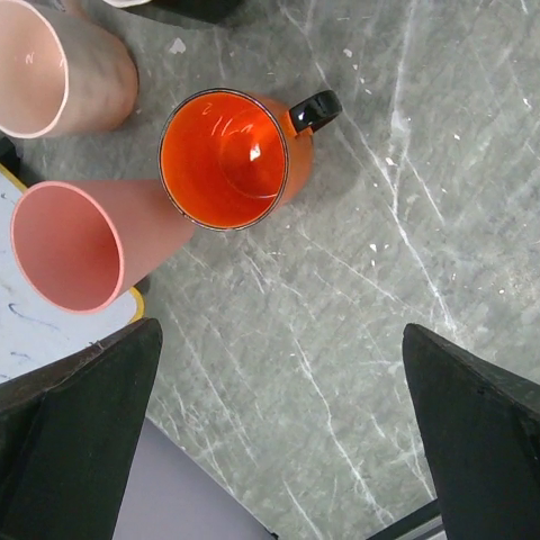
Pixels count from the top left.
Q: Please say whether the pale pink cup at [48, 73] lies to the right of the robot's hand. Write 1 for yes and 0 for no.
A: 0
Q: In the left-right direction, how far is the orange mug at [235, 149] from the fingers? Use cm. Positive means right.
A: -4.2
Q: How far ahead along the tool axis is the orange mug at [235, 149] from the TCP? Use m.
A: 0.219
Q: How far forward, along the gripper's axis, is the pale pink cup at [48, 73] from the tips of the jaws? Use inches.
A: 10.5
